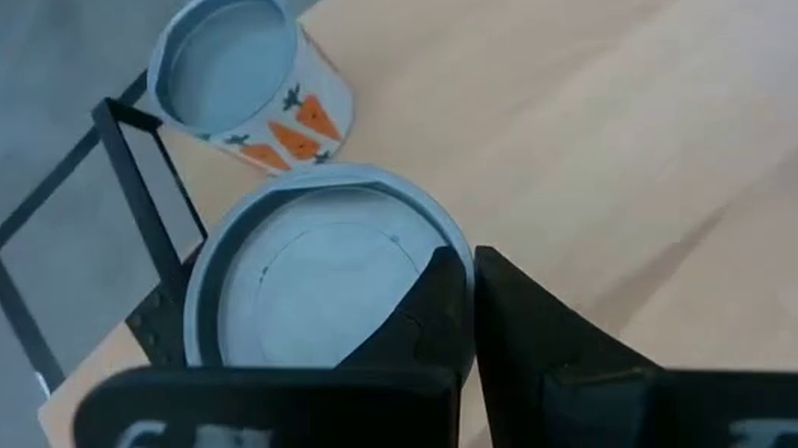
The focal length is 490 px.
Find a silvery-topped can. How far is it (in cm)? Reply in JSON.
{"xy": [247, 90], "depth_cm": 19.3}
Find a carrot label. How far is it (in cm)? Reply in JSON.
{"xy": [297, 143], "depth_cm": 20.2}
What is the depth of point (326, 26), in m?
0.249
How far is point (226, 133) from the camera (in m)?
0.180
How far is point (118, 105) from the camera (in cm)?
23.8
